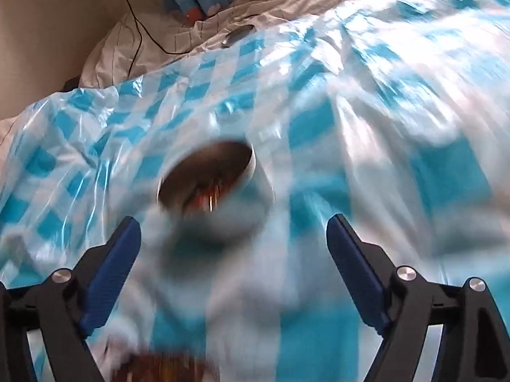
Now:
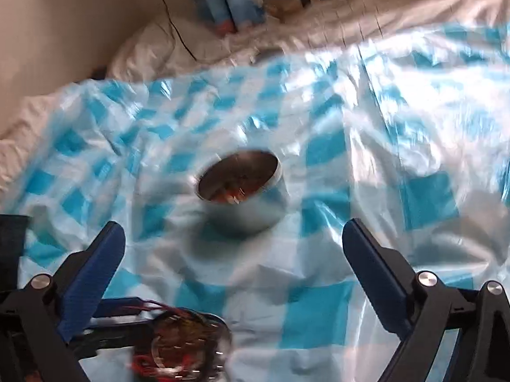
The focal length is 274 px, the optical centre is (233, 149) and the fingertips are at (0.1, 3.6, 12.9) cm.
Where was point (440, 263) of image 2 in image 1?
[472, 251]
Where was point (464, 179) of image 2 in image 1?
[486, 138]
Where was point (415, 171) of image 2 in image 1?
[425, 137]
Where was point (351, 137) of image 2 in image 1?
[339, 107]
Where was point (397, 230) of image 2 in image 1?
[413, 216]
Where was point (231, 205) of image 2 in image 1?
[203, 211]
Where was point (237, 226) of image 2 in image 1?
[212, 236]
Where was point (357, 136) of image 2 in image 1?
[347, 105]
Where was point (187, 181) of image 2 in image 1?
[156, 187]
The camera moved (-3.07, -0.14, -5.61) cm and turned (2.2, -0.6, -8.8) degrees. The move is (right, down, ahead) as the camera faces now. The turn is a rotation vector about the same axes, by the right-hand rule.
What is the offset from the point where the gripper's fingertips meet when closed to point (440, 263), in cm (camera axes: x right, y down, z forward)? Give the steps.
Same point in image 1: (472, 251)
Lens distortion: too large to triangulate
Depth ≈ 16.4 cm
Right of the camera ≈ 17.1 cm
Down from the camera ≈ 9.5 cm
Offset = (right, down, depth) - fingertips = (17.1, 9.5, 16.4) - (0.1, 3.6, 12.9) = (17.0, 5.9, 3.5) cm
Would closing now pinch that exact spot? no
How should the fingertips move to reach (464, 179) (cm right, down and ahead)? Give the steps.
Same point in image 1: (486, 138)
Lens distortion: too large to triangulate
Depth ≈ 19.8 cm
Right of the camera ≈ 22.7 cm
Down from the camera ≈ 3.0 cm
Offset = (right, down, depth) - fingertips = (22.7, 3.0, 19.8) - (0.1, 3.6, 12.9) = (22.6, -0.6, 6.9) cm
Would closing now pinch that exact spot? no
